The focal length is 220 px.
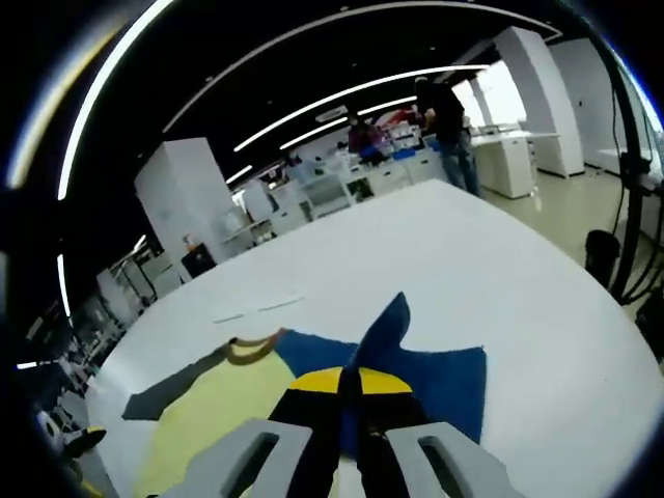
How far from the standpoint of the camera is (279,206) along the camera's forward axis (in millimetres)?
2423

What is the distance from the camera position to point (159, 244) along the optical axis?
97.93 inches

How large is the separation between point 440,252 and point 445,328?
0.574ft

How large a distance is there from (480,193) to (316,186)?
5.686 ft

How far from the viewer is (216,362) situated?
1.091 feet

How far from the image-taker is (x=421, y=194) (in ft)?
2.319

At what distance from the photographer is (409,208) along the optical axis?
0.629 meters

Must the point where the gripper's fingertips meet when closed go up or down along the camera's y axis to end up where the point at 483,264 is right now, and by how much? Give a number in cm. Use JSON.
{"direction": "up", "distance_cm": 6.0}

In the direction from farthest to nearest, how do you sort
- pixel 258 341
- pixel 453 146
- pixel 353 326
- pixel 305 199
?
pixel 305 199 → pixel 453 146 → pixel 258 341 → pixel 353 326

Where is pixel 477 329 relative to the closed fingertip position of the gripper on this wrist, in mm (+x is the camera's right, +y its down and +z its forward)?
(136, 14, 78)

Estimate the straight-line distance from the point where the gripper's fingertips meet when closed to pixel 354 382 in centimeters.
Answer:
2.8

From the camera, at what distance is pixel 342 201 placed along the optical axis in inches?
85.41

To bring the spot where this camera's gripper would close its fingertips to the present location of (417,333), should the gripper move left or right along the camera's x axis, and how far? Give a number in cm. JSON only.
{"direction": "right", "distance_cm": 7.5}

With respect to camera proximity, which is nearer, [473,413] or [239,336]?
[473,413]

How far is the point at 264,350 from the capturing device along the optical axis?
317 mm

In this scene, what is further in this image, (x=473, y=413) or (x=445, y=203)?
(x=445, y=203)

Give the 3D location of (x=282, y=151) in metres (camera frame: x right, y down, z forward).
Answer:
(-1.806, -3.372, 5.648)

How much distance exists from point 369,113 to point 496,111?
3402mm

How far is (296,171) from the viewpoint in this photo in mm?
3274

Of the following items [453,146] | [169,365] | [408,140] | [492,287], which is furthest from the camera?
[408,140]

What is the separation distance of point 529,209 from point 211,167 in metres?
4.309

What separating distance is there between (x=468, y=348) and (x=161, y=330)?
102.5cm

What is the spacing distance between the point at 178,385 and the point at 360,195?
216.3cm

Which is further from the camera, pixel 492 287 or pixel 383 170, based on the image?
pixel 383 170

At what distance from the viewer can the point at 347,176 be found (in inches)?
81.83

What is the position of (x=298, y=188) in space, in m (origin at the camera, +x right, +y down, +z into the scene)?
(-0.508, -0.868, 2.286)

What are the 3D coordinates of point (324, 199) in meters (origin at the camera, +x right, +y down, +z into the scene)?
(-0.207, -0.690, 2.182)
